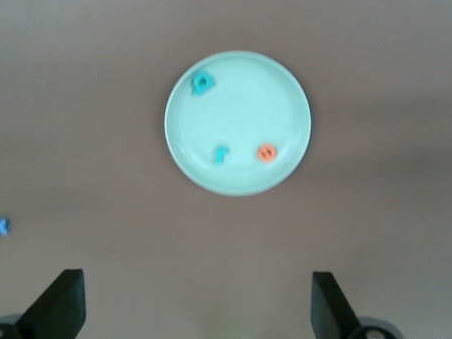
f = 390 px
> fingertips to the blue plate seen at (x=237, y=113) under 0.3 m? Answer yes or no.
No.
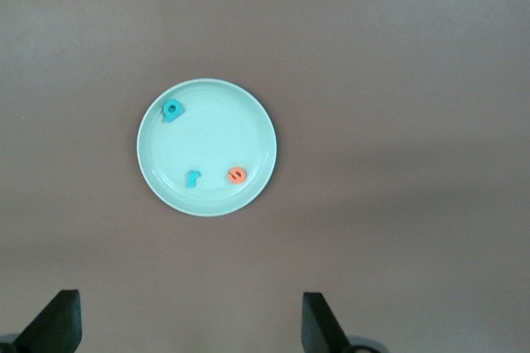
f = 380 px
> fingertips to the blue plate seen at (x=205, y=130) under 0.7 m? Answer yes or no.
Yes.
